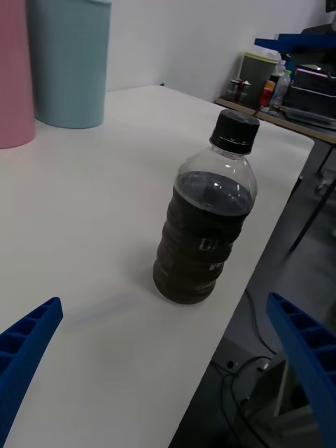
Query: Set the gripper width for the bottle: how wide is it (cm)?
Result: 6.1cm
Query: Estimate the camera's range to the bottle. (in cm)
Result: 21.3cm
